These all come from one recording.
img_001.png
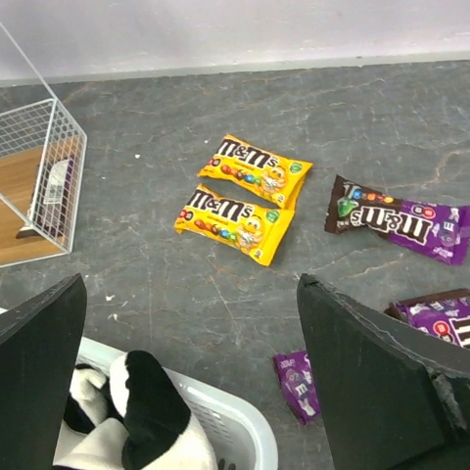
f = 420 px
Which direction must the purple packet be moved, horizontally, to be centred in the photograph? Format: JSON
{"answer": "left"}
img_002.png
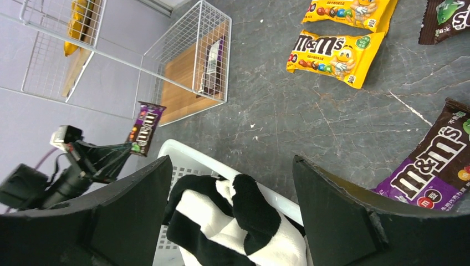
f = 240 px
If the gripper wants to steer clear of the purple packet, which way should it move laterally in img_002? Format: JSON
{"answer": "right"}
